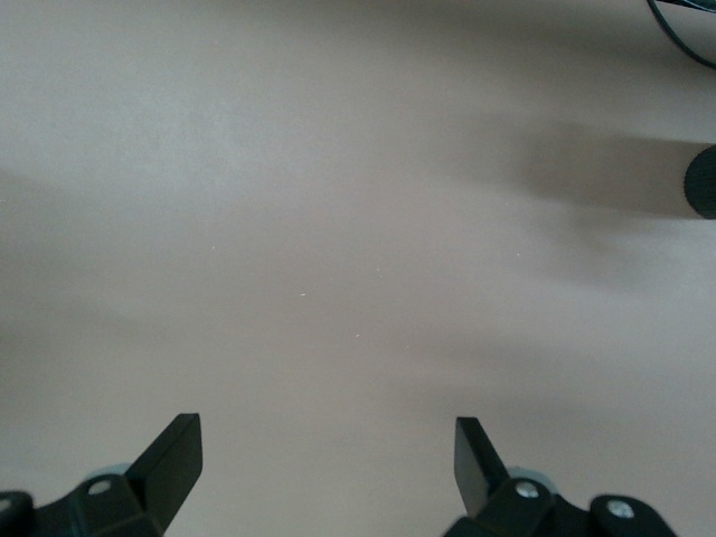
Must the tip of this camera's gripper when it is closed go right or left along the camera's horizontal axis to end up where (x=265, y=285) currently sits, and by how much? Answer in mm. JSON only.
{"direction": "left", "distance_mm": 113}

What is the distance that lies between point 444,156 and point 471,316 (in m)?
0.21

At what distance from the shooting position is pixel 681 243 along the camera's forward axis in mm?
559

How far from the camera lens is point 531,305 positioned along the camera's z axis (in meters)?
0.57

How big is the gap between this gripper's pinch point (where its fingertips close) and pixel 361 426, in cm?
45.1

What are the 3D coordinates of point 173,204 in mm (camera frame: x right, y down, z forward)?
(-240, -85, 555)

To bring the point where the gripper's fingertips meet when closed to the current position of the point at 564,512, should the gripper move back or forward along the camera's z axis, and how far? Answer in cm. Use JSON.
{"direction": "back", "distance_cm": 6.1}

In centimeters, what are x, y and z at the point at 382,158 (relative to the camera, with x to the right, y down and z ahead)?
(2.7, -14.2, 54.8)

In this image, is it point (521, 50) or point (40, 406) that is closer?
point (521, 50)

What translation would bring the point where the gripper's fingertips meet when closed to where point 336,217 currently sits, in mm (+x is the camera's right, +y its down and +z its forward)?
(-21, -127, 392)

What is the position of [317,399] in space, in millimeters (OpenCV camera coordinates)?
(-59, 175, 583)

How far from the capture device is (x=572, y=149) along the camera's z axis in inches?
21.50

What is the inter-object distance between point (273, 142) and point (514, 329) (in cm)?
39.5

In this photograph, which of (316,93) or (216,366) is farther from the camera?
(216,366)

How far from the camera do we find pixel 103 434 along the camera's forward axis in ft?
1.94

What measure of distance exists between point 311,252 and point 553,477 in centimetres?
45.4

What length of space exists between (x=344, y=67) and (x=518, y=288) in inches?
14.10

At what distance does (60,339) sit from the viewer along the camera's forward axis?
57.5 cm

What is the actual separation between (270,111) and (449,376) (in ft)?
1.36

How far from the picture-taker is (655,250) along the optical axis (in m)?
0.56

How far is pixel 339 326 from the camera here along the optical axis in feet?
1.88

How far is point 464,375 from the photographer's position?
0.58 m

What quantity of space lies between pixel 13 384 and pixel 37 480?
140 mm

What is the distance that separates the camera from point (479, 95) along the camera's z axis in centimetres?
53.9

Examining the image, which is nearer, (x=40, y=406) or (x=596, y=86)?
(x=596, y=86)
